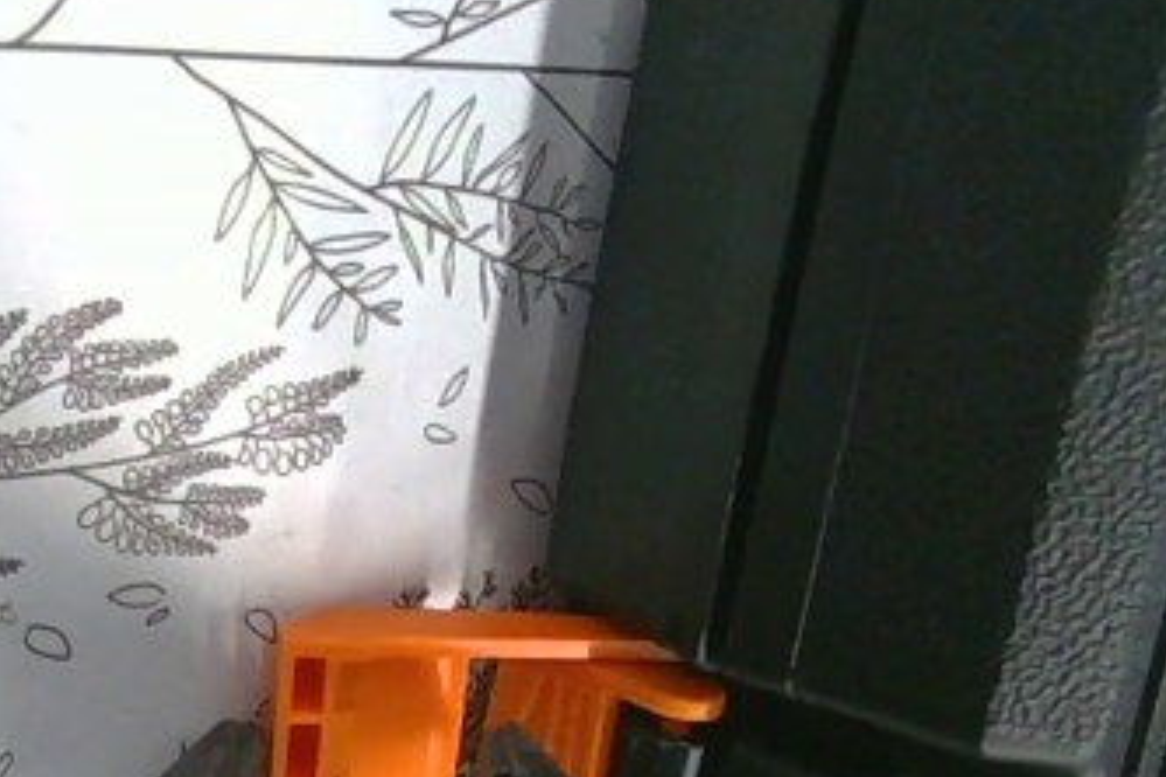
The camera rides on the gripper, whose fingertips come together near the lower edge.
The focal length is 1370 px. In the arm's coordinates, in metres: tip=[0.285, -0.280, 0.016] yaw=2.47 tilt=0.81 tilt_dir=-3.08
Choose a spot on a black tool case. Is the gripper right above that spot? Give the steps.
Black tool case: pixel (1034, 414)
Where the gripper would land: (352, 746)
Offset right in the picture ≈ 0.031 m
Offset up in the picture ≈ 0.044 m
Picture right, in the arm's axes = (cos(yaw), sin(yaw)) = (cos(2.47), sin(2.47)) = (-0.783, 0.622)
Picture up, in the arm's axes = (-sin(yaw), cos(yaw)) = (-0.622, -0.783)
Move = offset right × picture right + offset up × picture up = 0.031 × (-0.783, 0.622) + 0.044 × (-0.622, -0.783) = (-0.052, -0.015) m
Goal = tip + move = (0.285, -0.280) + (-0.052, -0.015) = (0.233, -0.295) m
Distance to move = √((-0.052)² + (-0.015)²) = 0.054 m
Lined up (within 0.02 m)? 0.054 ≥ 0.02, so no
